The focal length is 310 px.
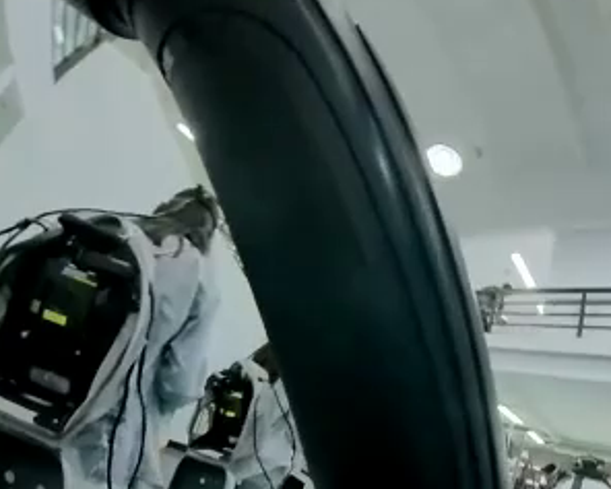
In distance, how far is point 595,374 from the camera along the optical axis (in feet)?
6.764

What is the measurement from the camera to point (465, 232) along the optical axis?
5282 mm

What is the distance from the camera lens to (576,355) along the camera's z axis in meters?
2.336

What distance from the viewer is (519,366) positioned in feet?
9.338

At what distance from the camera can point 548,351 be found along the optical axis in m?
2.602
